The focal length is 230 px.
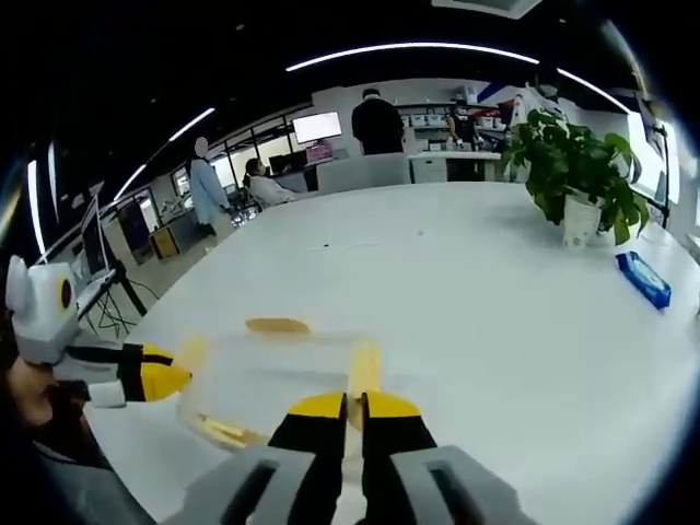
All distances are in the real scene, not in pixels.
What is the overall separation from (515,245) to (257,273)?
548 mm

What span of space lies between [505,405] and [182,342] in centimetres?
46.9

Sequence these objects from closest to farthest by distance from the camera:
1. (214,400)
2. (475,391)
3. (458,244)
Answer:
(475,391) → (214,400) → (458,244)

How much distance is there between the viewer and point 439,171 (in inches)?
91.83

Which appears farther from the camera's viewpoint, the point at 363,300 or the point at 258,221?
the point at 258,221

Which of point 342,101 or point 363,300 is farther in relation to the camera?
point 342,101

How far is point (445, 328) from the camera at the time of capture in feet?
0.823

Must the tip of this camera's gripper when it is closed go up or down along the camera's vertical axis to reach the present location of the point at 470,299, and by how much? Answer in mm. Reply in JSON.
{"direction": "up", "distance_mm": 29}

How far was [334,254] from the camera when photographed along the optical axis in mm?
474

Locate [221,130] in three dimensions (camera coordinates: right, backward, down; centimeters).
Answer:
(-323.6, -415.7, -371.1)

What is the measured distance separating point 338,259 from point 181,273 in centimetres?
330.6

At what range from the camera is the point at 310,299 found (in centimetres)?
35.5

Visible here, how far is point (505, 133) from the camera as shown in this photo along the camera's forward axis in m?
3.016

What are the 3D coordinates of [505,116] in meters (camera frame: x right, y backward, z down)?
(2.671, -2.538, -2.829)

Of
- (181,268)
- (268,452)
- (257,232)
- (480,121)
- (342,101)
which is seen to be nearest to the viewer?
(268,452)

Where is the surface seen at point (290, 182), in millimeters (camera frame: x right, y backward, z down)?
(-1201, -4127, -1917)

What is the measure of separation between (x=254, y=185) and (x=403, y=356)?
237.3 centimetres

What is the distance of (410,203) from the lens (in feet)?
2.293

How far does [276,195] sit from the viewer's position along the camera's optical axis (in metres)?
2.117

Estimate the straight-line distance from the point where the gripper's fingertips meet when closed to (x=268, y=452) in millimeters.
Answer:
82

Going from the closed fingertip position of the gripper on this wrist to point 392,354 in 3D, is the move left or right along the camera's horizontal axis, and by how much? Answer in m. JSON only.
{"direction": "right", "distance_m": 0.033}

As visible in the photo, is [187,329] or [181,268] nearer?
[187,329]

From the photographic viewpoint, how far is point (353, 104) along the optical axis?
379.0 cm

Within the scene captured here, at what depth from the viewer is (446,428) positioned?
154 millimetres

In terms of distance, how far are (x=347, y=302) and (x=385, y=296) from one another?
0.056 metres

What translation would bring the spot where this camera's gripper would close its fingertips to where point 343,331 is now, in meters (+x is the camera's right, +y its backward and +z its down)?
(-0.021, -0.154, 0.010)

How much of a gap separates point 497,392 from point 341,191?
1060 mm
